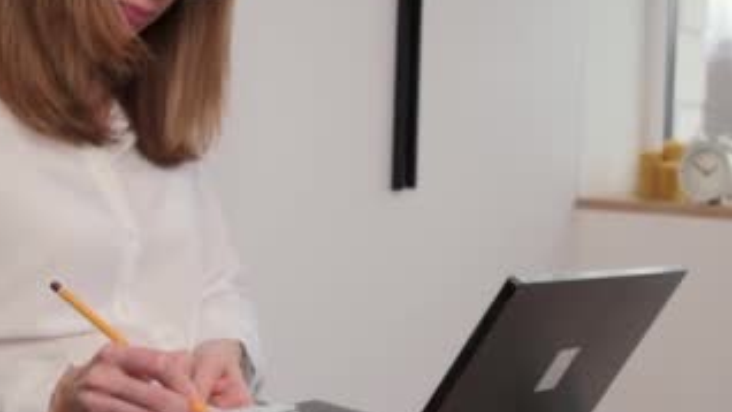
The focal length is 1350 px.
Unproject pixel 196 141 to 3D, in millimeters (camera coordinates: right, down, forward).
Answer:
(-178, -68, 1444)

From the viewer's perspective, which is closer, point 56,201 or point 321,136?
point 56,201

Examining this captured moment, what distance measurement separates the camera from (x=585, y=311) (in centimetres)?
109

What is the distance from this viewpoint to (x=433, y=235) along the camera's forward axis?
79.8 inches

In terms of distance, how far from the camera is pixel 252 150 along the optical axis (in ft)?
5.60

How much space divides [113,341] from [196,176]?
362 millimetres

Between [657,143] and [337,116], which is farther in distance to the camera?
[657,143]

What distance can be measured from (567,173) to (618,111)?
0.69ft

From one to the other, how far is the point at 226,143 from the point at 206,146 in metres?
0.20

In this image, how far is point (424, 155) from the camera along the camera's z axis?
1.99 metres

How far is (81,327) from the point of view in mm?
1281

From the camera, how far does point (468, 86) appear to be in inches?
81.2

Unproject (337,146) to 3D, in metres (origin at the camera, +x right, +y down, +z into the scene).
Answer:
(-0.04, -0.08, 1.83)

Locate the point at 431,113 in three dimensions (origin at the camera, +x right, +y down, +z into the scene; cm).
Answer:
(10, -14, 200)

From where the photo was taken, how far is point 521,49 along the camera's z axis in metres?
2.18

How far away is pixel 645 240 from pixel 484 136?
0.36 metres

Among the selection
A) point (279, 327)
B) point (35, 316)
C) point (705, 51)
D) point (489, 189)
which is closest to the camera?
point (35, 316)

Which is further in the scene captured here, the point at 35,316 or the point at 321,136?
the point at 321,136

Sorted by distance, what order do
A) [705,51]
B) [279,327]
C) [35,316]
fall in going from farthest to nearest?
[705,51] > [279,327] > [35,316]

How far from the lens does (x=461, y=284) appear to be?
82.4 inches

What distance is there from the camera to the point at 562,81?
2303 millimetres

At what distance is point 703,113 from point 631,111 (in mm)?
145

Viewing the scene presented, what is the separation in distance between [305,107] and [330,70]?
2.7 inches
